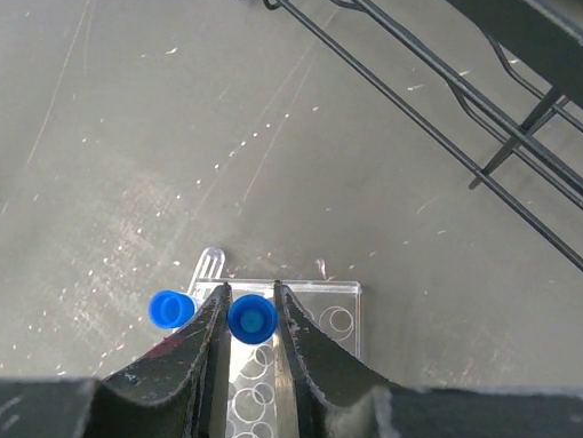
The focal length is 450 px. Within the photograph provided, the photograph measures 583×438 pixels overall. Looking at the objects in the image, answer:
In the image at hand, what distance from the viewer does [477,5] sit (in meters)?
0.087

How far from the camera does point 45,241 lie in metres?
0.266

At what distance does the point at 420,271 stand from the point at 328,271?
0.045 m

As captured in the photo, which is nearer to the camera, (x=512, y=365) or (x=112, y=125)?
(x=512, y=365)

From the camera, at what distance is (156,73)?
0.272 meters

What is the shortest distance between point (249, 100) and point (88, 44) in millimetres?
121

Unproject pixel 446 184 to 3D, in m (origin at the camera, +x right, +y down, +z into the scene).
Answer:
(0.077, -0.017, 0.229)

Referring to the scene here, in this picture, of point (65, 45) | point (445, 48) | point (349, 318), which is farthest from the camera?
point (65, 45)

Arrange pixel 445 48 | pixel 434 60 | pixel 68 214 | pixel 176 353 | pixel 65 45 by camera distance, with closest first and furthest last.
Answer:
1. pixel 176 353
2. pixel 434 60
3. pixel 445 48
4. pixel 68 214
5. pixel 65 45

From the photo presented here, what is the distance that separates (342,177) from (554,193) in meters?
0.101

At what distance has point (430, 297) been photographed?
0.221 metres

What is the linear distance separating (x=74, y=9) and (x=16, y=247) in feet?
0.530

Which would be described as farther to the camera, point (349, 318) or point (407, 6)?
point (407, 6)

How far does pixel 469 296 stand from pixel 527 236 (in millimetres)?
40

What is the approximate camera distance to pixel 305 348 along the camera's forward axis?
91 mm

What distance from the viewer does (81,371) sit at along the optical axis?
0.247m

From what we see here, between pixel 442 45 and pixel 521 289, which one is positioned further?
pixel 442 45

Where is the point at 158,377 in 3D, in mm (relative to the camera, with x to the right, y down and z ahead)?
(-22, 27, 73)

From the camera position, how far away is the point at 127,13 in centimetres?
28.4

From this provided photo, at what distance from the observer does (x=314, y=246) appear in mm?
235

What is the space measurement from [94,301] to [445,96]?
224mm

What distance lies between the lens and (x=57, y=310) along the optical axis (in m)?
0.257

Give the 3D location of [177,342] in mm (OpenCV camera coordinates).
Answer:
(-24, 26, 93)
